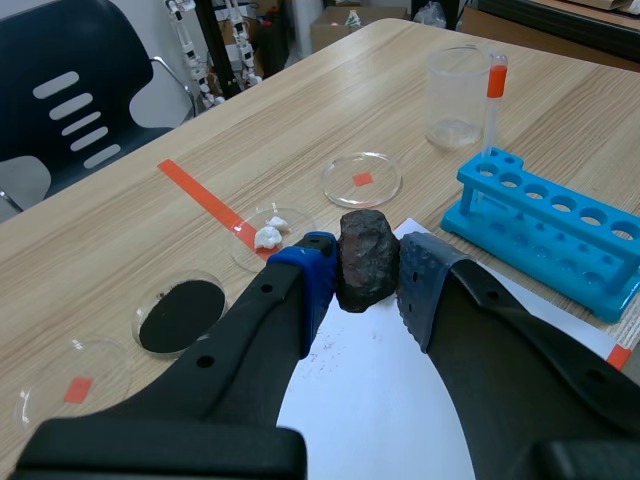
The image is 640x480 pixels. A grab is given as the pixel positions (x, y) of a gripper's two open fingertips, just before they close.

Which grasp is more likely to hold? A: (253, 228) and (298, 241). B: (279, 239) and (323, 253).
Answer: A

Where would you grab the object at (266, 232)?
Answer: [[255, 230], [292, 244]]

